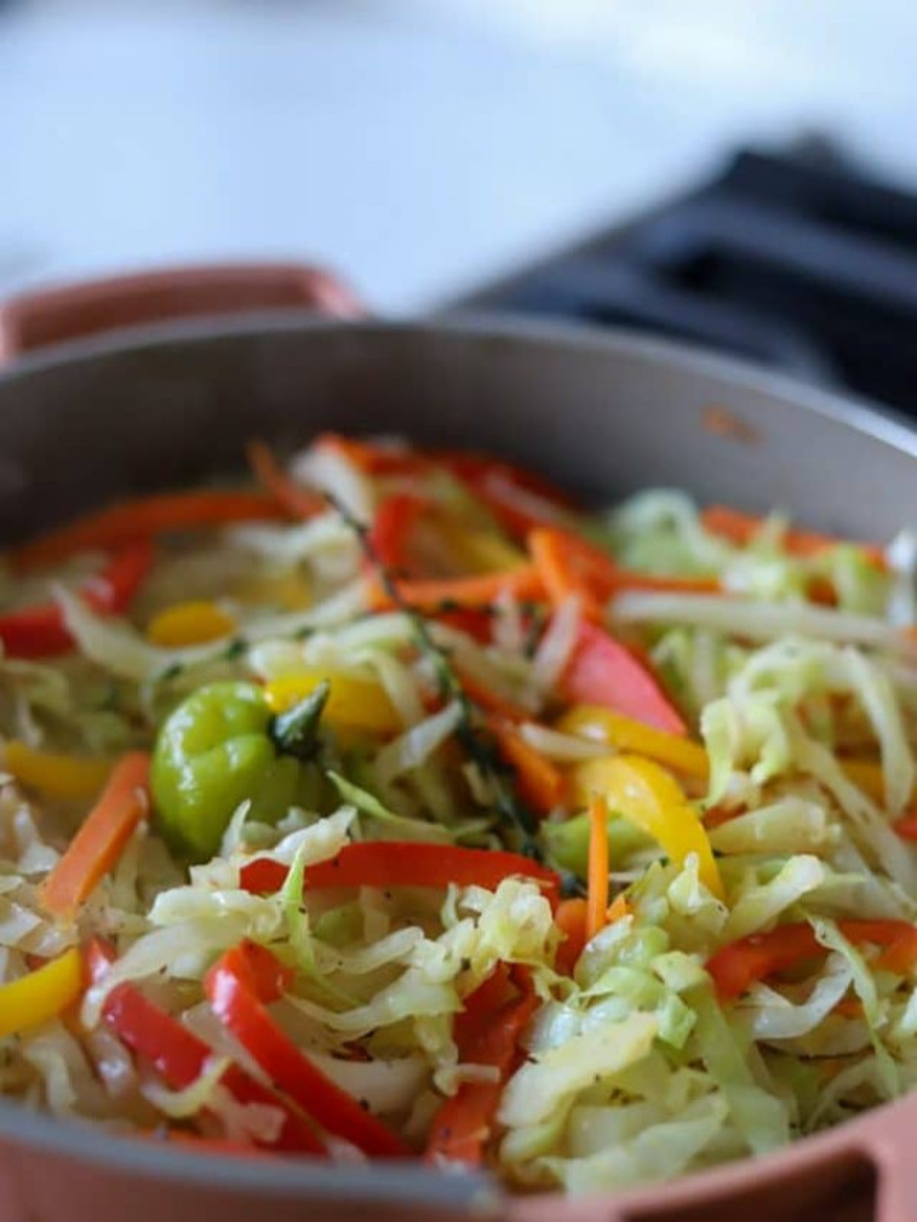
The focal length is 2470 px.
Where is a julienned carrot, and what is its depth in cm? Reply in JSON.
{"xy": [145, 523], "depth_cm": 61.6}
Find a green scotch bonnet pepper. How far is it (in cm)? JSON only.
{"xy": [230, 762], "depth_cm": 50.3}
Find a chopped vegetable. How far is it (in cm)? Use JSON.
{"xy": [404, 868], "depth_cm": 48.8}
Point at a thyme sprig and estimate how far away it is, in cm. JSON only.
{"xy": [453, 691], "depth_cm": 53.5}
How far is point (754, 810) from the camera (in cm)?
51.0
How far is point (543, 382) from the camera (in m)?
0.633
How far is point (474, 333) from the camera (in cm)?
62.4
